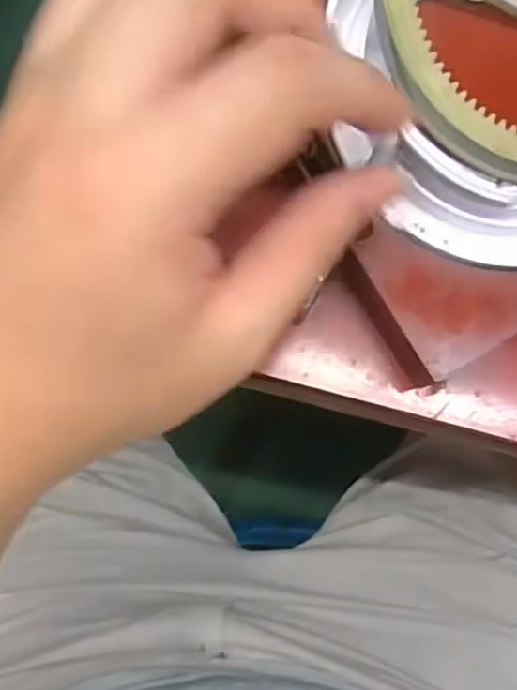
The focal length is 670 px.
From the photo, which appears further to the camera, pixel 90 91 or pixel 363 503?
pixel 363 503

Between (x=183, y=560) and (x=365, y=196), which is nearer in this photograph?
(x=365, y=196)

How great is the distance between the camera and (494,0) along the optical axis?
0.248m

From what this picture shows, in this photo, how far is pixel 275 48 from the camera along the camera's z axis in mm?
159

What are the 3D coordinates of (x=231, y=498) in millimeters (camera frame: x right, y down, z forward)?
(-38, 227, 978)

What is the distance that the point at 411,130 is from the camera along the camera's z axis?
235 mm

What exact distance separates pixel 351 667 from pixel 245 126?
0.378 m

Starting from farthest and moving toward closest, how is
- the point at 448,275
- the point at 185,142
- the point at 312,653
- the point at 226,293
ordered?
1. the point at 312,653
2. the point at 448,275
3. the point at 226,293
4. the point at 185,142

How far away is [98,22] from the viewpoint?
0.165m

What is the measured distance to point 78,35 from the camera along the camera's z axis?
166 millimetres

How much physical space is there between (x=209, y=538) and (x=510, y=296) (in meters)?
0.360

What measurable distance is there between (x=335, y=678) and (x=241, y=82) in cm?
38.0

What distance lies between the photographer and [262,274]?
0.188 metres

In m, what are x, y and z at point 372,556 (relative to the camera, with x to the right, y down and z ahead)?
(0.085, 0.157, 0.477)

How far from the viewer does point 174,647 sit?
438mm

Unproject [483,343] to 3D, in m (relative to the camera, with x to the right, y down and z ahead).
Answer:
(0.082, 0.000, 0.237)

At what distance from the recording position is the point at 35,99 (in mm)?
166

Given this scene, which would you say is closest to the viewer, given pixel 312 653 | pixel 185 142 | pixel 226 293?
pixel 185 142

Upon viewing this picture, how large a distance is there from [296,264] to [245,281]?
1.7 cm

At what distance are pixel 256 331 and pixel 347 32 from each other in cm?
12.8

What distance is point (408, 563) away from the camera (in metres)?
0.464

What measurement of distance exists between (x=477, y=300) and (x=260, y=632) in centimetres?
28.9
